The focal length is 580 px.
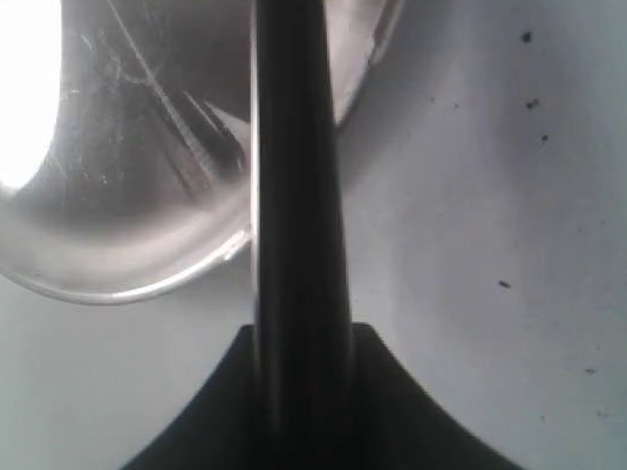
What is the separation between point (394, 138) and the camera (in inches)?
5.37

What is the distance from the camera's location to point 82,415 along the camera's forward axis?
222mm

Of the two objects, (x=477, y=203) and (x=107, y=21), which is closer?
(x=477, y=203)

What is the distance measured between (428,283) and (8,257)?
0.527 feet

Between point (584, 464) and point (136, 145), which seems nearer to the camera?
point (584, 464)

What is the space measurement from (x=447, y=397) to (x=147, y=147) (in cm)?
11.2

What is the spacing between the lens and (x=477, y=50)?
123mm

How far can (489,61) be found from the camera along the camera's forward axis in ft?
0.402

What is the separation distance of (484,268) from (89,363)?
0.501 ft

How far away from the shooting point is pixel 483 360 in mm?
134

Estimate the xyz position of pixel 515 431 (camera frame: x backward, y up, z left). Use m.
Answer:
(-0.133, -0.044, -0.045)

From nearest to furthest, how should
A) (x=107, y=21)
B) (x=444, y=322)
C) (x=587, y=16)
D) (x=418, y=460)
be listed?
1. (x=418, y=460)
2. (x=587, y=16)
3. (x=444, y=322)
4. (x=107, y=21)

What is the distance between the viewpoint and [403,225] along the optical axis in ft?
0.455

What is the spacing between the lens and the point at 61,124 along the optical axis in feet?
0.640

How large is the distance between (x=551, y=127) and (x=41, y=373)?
0.209m

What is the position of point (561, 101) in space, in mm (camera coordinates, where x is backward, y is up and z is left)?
(-117, 27, -49)

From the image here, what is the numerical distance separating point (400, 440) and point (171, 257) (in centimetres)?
11.5

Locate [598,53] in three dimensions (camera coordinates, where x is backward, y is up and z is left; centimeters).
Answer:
(-11.2, 3.5, -5.4)

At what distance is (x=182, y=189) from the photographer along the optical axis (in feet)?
0.559

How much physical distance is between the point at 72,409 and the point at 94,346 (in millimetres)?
34

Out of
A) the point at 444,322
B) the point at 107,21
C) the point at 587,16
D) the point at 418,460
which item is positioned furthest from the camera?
the point at 107,21

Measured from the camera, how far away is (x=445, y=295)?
0.447 ft

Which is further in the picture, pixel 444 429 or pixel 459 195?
pixel 459 195
